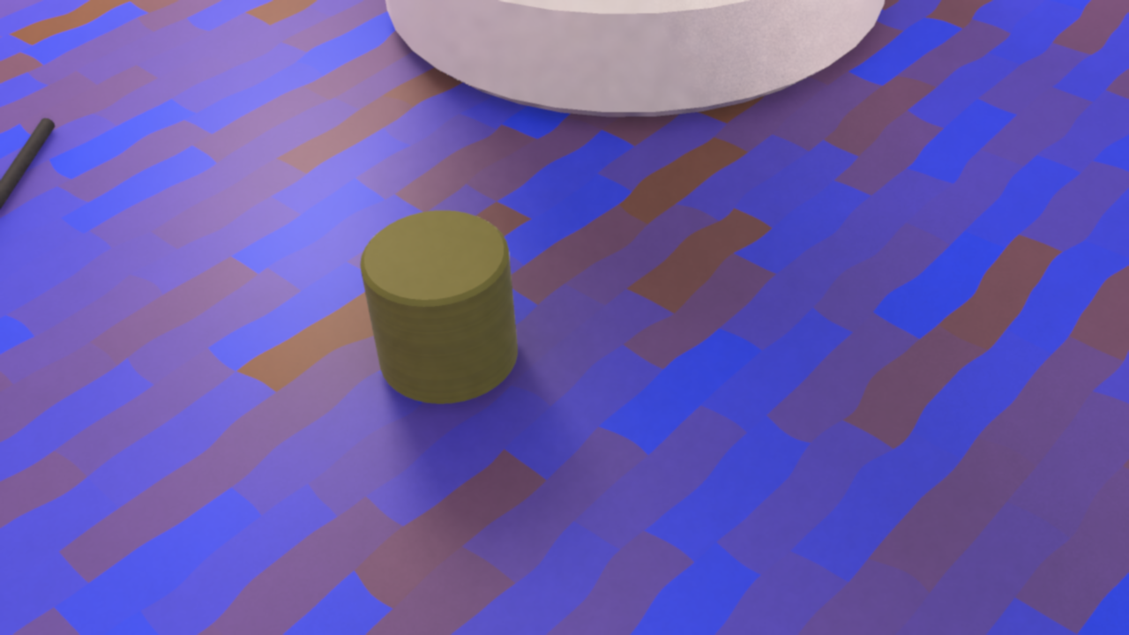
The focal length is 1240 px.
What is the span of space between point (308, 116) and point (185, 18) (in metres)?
0.069

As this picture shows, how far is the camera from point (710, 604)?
8.04 inches

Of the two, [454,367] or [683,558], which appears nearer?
[683,558]

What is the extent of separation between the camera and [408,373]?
235 millimetres

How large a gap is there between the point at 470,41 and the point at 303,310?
0.287 feet

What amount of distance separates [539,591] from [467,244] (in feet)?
0.218

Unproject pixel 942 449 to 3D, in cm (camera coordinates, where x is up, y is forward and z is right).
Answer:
(-2.4, 22.7, 6.9)

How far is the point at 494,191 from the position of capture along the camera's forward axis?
290 mm

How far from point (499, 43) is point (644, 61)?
0.036 meters

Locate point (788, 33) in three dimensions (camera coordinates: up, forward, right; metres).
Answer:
(0.069, 0.301, 0.055)

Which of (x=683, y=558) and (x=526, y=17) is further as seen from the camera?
(x=526, y=17)

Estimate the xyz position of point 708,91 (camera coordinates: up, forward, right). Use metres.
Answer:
(0.055, 0.303, 0.035)

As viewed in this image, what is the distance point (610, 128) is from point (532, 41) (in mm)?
29

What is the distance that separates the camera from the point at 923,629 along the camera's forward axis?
19.9cm

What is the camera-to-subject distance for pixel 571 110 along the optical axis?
0.310 metres

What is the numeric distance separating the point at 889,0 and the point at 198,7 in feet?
0.655

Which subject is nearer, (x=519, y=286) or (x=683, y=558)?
(x=683, y=558)

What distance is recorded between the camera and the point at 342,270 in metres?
0.271

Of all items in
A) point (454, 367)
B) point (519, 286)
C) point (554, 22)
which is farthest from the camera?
point (554, 22)

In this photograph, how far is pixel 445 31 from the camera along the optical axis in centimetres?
31.3

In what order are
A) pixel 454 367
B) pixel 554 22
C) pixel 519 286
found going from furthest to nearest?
1. pixel 554 22
2. pixel 519 286
3. pixel 454 367

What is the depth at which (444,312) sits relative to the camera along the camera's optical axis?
0.733 feet

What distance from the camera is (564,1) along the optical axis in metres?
0.290
